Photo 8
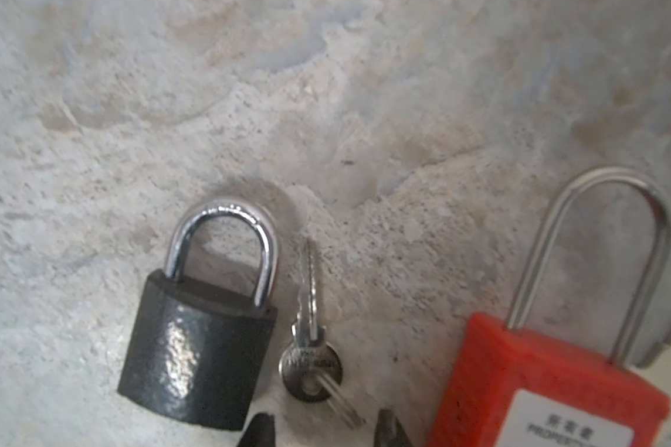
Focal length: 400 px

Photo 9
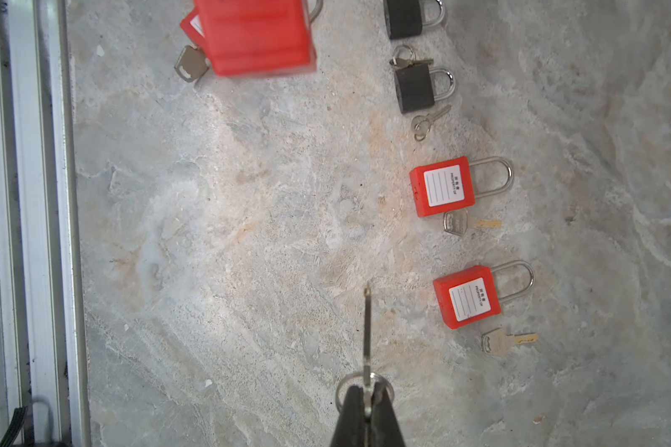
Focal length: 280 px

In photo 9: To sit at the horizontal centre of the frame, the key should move left.
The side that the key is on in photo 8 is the right.
